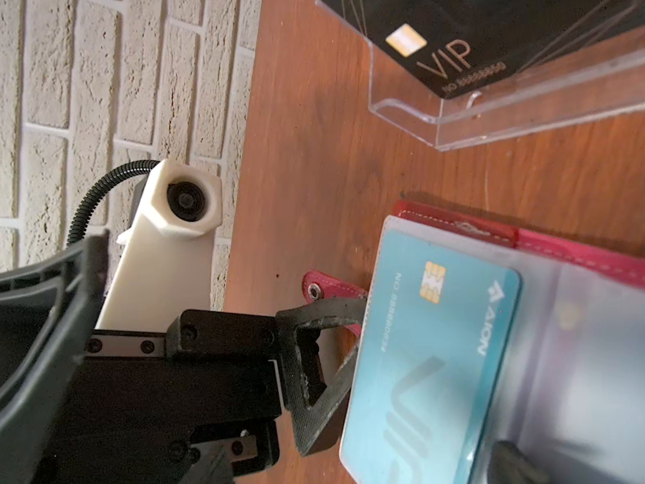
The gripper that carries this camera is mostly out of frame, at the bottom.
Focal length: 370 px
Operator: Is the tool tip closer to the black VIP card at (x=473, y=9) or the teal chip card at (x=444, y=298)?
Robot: the teal chip card
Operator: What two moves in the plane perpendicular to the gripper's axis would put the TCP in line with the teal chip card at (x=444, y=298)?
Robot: 2.5 cm right, 3.0 cm up
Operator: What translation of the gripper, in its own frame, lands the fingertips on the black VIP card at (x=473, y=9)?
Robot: 2.8 cm right, 9.7 cm up, 4.0 cm forward
